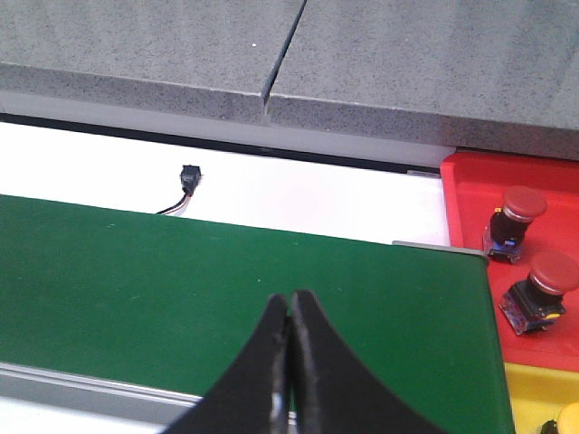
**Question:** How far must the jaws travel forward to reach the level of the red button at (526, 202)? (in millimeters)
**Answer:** Something like 282 millimeters.

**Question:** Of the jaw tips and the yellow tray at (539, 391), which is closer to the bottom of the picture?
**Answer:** The yellow tray at (539, 391) is closer to the bottom edge than the jaw tips.

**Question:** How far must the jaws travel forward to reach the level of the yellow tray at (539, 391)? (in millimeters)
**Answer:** Something like 182 millimeters.

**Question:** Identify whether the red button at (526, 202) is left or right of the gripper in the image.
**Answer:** right

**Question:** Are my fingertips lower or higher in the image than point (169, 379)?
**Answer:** In the image, the fingertips appear higher than point (169, 379).

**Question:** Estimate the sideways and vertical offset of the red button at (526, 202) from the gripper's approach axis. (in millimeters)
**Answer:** The alignment correction needed for the red button at (526, 202) in gripper coordinates is 209 millimeters to the right and 67 millimeters down.

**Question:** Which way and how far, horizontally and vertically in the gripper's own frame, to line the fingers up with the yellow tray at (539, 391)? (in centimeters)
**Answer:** Move the gripper 19.4 centimeters to the right and 18.8 centimeters down.

